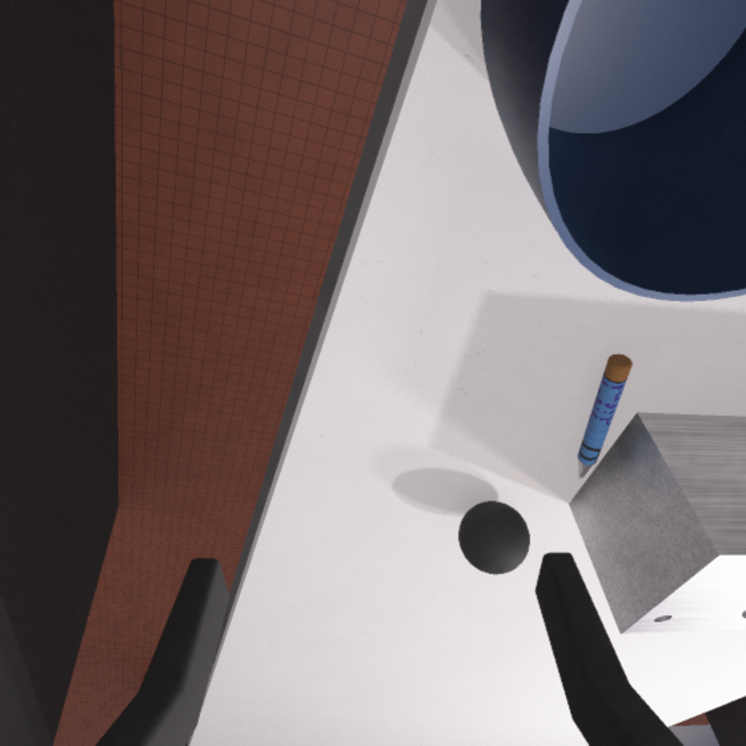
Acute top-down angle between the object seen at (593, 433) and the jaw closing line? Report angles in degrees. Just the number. 86
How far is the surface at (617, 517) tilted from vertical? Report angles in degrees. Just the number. 0
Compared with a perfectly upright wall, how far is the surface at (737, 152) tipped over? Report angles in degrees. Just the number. 7
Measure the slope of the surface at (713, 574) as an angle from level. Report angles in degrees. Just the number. 0
